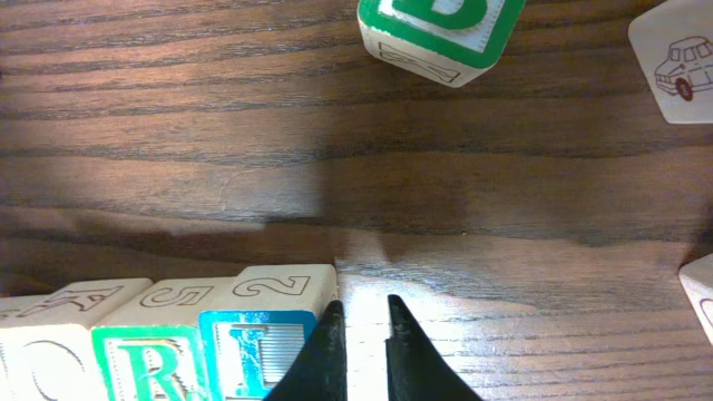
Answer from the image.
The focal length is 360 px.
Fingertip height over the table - 21 mm
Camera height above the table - 107 mm
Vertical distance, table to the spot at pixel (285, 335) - 30 mm
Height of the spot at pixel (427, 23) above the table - 30 mm
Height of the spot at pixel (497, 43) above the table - 30 mm
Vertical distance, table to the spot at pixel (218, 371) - 31 mm
